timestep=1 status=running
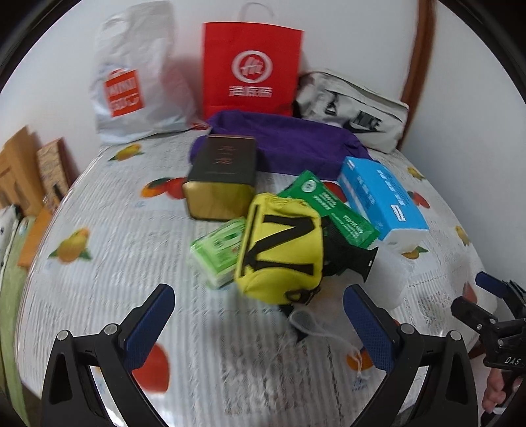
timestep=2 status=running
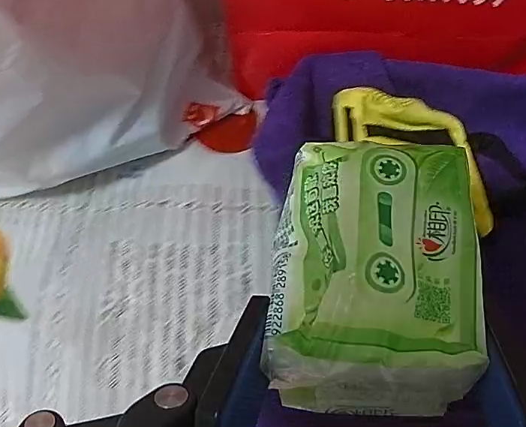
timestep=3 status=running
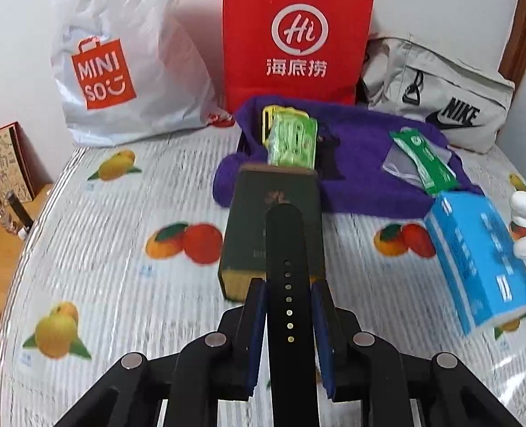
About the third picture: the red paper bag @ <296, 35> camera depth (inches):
13.8
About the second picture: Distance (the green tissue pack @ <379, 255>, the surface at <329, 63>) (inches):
7.2
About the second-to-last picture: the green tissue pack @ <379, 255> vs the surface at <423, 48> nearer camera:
green tissue pack @ <379, 255>
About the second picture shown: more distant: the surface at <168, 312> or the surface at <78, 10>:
surface at <168, 312>
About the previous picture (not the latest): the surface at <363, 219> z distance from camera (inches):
4.4
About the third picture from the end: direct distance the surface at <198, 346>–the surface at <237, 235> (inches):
4.4
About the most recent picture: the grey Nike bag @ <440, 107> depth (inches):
15.2
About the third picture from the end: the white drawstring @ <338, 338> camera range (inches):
6.5
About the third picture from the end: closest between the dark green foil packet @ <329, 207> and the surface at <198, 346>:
surface at <198, 346>
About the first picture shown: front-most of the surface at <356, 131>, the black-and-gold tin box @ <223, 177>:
black-and-gold tin box @ <223, 177>
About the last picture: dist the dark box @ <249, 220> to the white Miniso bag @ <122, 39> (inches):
10.6
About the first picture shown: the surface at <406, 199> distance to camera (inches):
9.2
